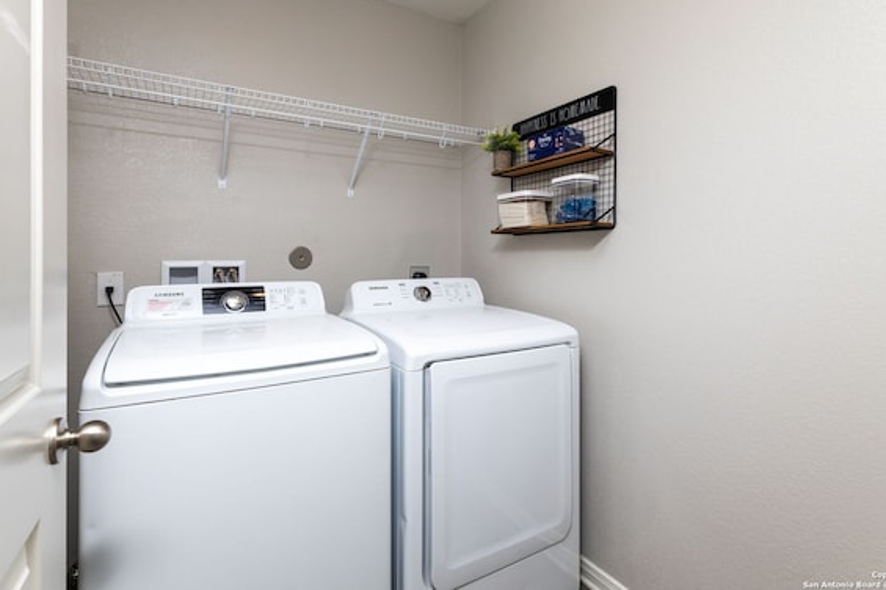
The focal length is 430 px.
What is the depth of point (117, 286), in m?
1.63
